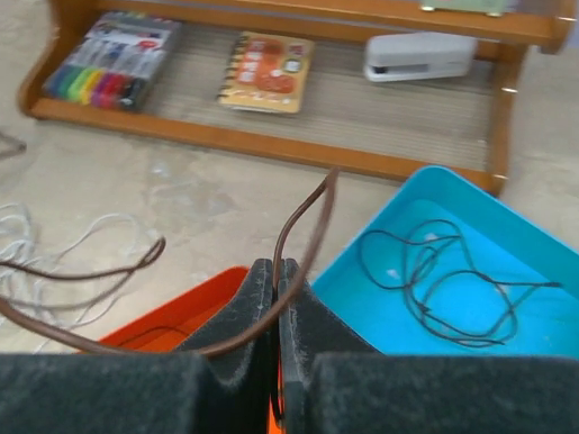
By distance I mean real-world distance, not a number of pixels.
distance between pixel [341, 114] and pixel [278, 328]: 42.1 cm
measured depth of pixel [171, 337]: 40.1 cm
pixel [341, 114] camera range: 49.3 cm
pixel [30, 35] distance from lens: 60.5 cm
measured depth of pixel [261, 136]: 47.4 cm
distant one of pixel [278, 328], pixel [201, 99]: Pixel [201, 99]
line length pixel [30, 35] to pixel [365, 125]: 44.2 cm
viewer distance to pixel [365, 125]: 48.4 cm
